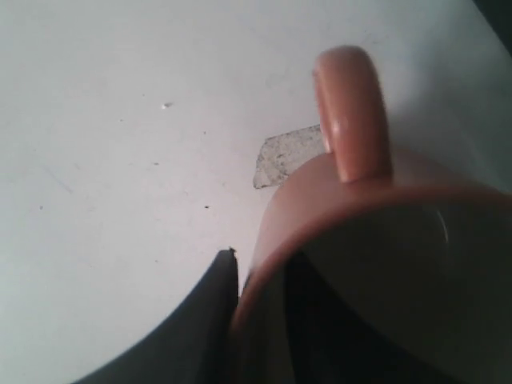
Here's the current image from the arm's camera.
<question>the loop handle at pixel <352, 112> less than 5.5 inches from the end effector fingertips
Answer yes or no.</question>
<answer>yes</answer>
